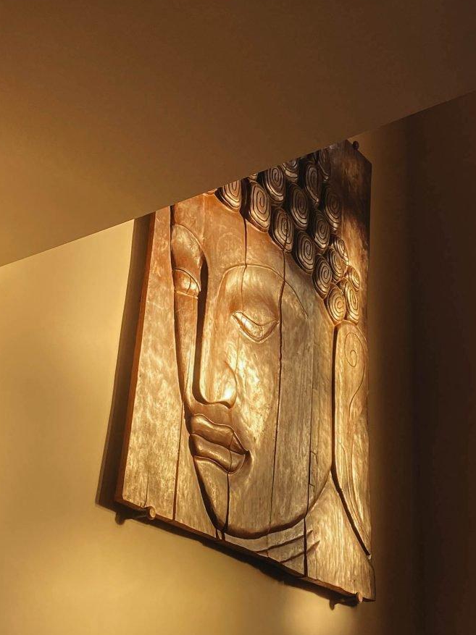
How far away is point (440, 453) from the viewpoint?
198 inches

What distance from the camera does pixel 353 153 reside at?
506cm

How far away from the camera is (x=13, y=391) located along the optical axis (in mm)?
2976

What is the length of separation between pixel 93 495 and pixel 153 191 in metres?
1.12

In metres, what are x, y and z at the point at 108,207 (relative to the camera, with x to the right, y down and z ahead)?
(-0.31, -0.27, 2.50)

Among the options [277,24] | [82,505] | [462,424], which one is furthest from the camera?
[462,424]

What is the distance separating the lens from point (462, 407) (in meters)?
5.03

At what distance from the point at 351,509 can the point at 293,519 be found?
1.60 feet

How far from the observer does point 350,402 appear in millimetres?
4531

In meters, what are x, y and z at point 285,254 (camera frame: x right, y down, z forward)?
(0.20, -0.26, 4.24)

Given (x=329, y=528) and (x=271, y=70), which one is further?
(x=329, y=528)

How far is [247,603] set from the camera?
3.67 metres

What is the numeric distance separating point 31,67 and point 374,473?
3.09 meters

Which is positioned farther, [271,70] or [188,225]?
[188,225]

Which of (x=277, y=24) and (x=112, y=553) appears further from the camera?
(x=112, y=553)

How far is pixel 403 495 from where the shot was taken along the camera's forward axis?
4.90m

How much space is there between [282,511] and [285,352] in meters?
0.63

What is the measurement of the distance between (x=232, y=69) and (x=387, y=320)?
3.22 meters

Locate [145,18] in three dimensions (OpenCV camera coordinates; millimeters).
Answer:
(-171, -564, 1928)

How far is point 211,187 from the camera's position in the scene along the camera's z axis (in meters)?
2.41

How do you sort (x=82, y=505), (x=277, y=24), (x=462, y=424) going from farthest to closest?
(x=462, y=424) → (x=82, y=505) → (x=277, y=24)

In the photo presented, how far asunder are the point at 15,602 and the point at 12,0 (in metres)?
1.66

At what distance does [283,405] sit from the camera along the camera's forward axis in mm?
4030
